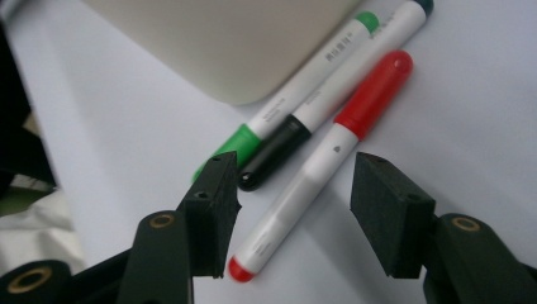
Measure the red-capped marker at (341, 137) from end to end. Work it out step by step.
Real size ≈ 13.7 cm
Endpoints: (237, 279), (404, 53)
Size in the image = √((404 − 237)² + (279 − 53)²) = 281 px
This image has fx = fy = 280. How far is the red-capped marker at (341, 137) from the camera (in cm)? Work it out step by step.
Distance = focal length × real size ÷ size in the image = 280 × 13.7 ÷ 281 = 13.7 cm
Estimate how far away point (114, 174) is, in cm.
20.4
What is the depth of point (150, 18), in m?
0.095
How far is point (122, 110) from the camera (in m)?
0.221
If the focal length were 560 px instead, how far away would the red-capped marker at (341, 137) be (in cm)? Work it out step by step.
Distance = focal length × real size ÷ size in the image = 560 × 13.7 ÷ 281 = 27.3 cm
